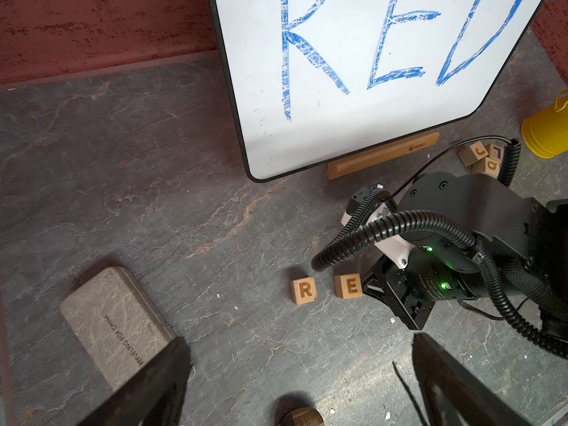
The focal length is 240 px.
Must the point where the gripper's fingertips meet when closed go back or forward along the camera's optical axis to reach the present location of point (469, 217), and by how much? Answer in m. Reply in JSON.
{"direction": "forward", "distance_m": 0.049}

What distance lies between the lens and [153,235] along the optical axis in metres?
0.347

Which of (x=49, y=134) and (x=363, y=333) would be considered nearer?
(x=363, y=333)

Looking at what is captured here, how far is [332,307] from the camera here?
1.141 ft

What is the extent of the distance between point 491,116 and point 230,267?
590 millimetres

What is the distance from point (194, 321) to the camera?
32.6 cm

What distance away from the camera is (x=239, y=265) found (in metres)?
0.349

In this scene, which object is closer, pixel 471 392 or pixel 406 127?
pixel 471 392

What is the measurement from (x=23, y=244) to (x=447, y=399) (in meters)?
0.459

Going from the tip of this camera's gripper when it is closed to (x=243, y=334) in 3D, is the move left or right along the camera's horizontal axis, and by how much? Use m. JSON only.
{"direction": "left", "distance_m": 0.060}

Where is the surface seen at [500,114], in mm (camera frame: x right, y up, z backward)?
(464, 198, -476)

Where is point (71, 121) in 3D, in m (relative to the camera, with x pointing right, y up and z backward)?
(-0.310, 0.126, -0.374)

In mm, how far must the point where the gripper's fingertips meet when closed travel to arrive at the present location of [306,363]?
273

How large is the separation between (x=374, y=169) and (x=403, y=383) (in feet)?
1.016

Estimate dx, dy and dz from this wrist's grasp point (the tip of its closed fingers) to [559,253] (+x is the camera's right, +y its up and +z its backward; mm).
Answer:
(183, 23, -56)

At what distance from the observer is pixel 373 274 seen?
0.289m

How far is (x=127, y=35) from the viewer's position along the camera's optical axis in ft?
1.281

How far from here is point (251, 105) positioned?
0.813 feet

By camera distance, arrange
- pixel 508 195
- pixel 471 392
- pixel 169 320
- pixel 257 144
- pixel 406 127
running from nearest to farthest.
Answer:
1. pixel 471 392
2. pixel 508 195
3. pixel 257 144
4. pixel 169 320
5. pixel 406 127

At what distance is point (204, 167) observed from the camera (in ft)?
1.242

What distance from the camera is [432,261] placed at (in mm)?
228

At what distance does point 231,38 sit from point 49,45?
0.354m

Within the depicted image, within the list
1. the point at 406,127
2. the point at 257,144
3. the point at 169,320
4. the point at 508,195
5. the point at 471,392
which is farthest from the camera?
the point at 406,127

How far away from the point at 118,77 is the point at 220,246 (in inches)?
12.04

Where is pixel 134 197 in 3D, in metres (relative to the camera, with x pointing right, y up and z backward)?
(-0.211, 0.021, -0.357)

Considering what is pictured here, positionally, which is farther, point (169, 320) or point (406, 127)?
point (406, 127)

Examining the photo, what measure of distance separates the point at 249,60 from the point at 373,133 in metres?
0.204
